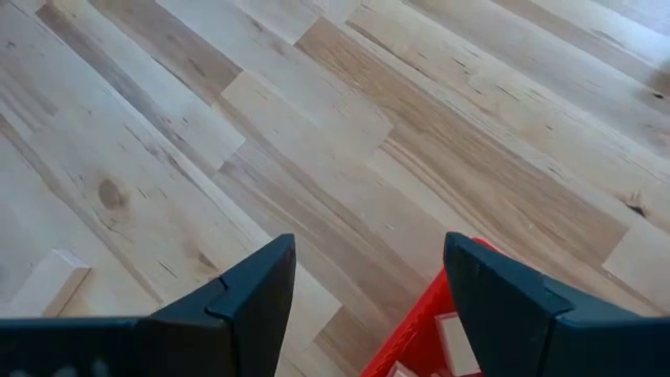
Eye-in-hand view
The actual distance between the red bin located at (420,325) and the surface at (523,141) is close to 0.154 m.
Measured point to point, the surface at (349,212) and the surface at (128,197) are 0.184 m apart.
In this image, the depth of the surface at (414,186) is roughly 0.252 m.
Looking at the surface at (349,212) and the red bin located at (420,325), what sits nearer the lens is the red bin located at (420,325).
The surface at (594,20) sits 0.268 m from the camera.
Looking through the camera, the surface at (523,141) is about 0.250 m away.
